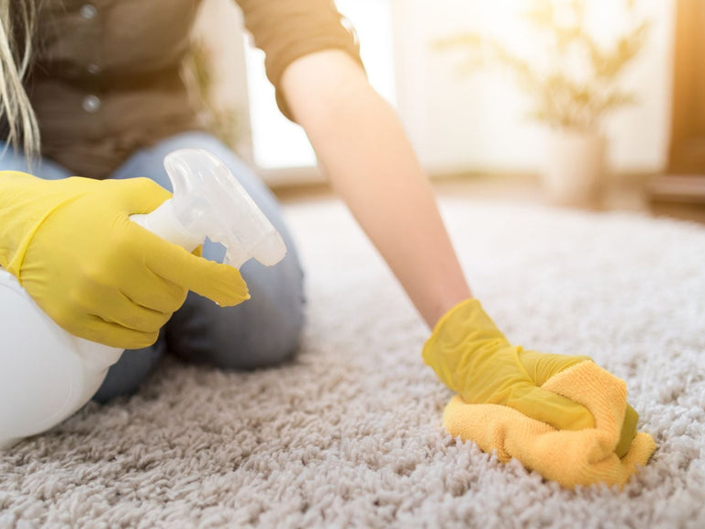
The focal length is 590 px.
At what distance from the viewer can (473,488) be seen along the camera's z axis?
418 millimetres

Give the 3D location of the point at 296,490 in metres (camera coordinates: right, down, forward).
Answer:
(-0.04, 0.17, 0.43)

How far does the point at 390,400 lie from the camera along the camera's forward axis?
1.89ft

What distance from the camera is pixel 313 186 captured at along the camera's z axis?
8.84ft

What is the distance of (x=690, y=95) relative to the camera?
156 centimetres

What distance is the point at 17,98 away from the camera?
57cm

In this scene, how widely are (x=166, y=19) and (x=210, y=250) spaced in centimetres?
29

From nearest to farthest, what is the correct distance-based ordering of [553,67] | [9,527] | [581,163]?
1. [9,527]
2. [581,163]
3. [553,67]

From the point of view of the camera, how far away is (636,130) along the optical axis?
217 centimetres

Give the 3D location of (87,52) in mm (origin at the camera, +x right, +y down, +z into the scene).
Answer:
(-315, -251, 696)

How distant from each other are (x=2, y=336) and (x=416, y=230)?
1.16 ft

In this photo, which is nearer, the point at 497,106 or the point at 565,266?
the point at 565,266

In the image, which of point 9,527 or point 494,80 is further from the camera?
point 494,80

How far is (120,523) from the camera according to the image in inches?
15.9

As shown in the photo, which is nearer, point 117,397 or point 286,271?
point 117,397

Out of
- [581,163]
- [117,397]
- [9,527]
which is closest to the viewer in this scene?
[9,527]

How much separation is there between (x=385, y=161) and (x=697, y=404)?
1.18 ft

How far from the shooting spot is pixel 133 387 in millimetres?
629

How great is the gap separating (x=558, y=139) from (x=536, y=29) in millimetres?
660

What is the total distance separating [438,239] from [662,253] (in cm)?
74

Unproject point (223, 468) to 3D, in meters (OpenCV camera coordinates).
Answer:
(-0.10, 0.16, 0.47)

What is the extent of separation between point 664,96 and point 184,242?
2100mm

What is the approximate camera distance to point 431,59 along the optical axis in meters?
2.87
